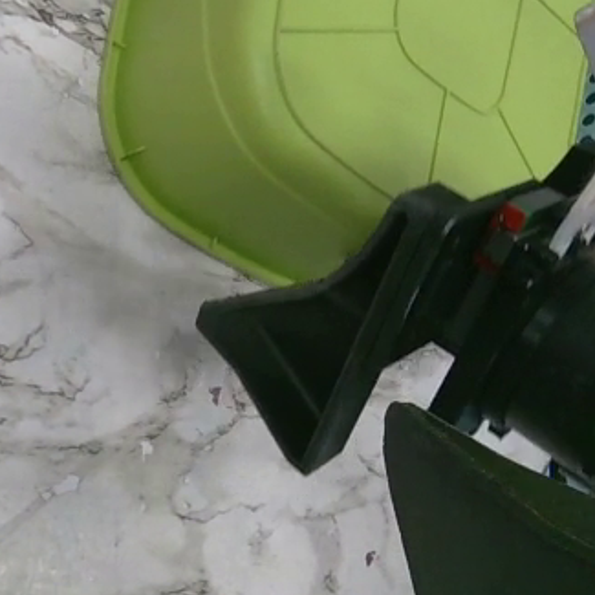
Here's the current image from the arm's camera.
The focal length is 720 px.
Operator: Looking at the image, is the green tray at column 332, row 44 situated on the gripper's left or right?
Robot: Should be right.
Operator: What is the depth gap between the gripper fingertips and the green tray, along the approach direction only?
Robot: Something like 7.8 inches.
